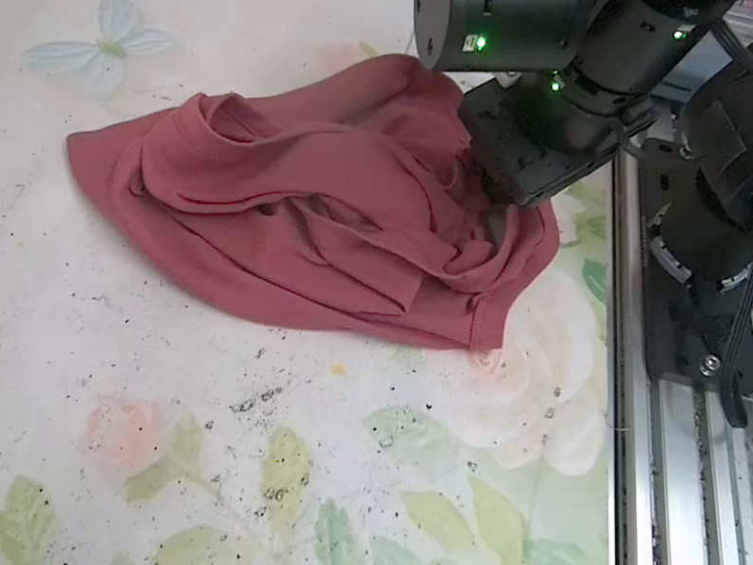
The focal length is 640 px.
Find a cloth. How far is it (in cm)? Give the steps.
Position in the image: (307, 205)
Edges: (68, 152), (555, 221)
Size in pixels = √((555 − 68)² + (221 − 152)²) = 492 px
Actual size ≈ 34.6 cm
Depth = focal length × actual size ÷ size in pixels = 640 × 34.6 ÷ 492 = 45.0 cm
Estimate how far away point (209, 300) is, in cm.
41.2
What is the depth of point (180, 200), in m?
0.424
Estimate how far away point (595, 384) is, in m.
0.410
